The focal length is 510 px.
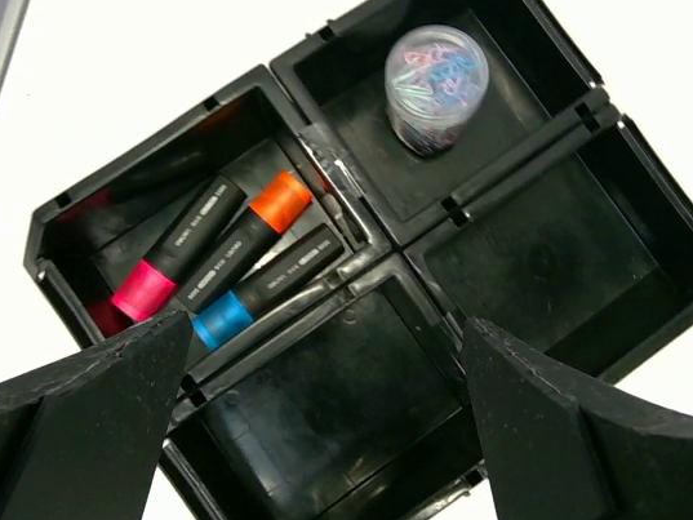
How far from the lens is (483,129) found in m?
0.347

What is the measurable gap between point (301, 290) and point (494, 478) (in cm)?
15.4

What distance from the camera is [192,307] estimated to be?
314 mm

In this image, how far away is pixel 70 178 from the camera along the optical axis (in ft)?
1.093

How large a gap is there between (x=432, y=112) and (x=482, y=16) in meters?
0.106

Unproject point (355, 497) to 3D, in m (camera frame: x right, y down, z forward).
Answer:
(0.006, 0.150, 0.316)

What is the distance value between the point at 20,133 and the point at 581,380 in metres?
0.371

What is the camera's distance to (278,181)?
0.321m

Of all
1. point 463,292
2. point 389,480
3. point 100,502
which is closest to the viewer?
point 100,502

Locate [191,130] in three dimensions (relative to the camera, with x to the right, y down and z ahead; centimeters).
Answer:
(-8.0, -6.6, 26.1)

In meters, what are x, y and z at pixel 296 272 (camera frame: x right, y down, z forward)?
(-0.031, 0.008, 0.316)

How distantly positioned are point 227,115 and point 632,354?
246 millimetres

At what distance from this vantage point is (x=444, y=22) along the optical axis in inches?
13.64

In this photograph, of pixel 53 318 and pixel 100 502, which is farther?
pixel 53 318

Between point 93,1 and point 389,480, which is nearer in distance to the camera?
point 389,480

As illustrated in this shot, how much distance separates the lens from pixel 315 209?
333 mm

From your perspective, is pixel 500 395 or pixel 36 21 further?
pixel 36 21

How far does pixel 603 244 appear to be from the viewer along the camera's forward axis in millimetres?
341

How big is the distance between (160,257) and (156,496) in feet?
0.499

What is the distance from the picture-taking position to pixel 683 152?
35.1 cm

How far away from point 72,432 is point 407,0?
0.900 feet

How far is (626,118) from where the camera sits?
308 mm

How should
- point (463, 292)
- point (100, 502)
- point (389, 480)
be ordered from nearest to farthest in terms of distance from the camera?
1. point (100, 502)
2. point (389, 480)
3. point (463, 292)
